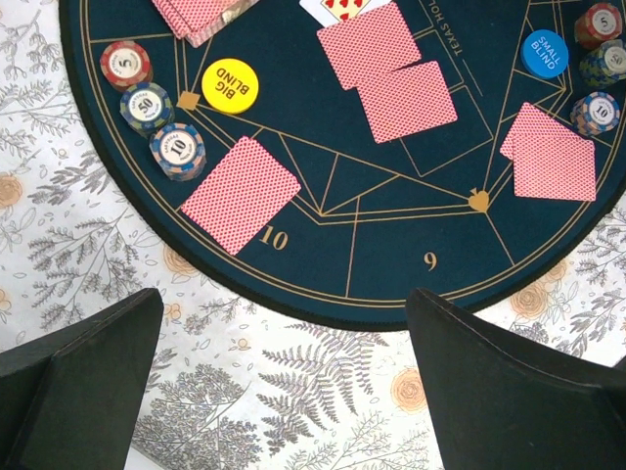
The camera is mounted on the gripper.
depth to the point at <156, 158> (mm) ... 329
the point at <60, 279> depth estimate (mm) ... 342
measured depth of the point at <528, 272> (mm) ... 414
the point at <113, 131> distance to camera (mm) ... 357
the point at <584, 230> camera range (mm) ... 430
